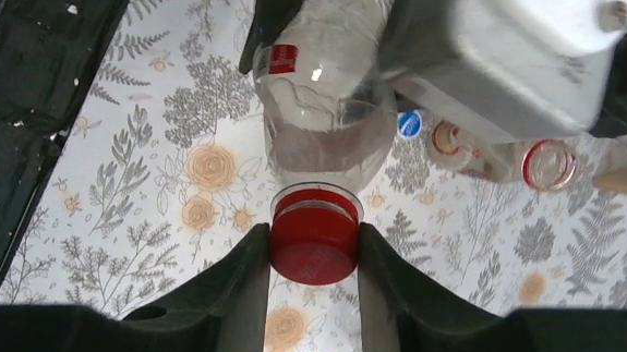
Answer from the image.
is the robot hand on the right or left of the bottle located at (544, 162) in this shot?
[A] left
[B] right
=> A
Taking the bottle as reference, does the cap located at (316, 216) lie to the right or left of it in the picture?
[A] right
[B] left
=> B
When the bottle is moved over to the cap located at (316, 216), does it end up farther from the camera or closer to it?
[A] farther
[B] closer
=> B
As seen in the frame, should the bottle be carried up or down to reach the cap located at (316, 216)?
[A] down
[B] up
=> A
